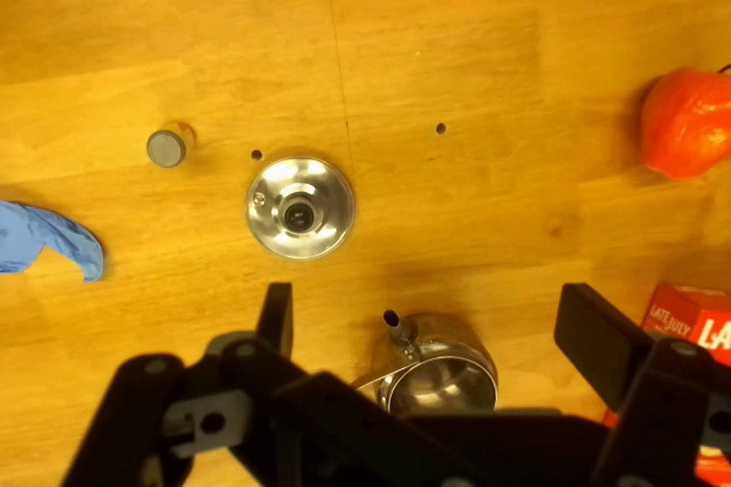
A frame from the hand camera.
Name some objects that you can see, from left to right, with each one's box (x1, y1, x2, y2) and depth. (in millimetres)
silver metal lid: [147, 130, 186, 168]; 366 mm
silver metal lid: [246, 158, 355, 260]; 412 mm
metal teapot: [352, 310, 497, 416]; 435 mm
silver metal lid: [384, 354, 497, 416]; 442 mm

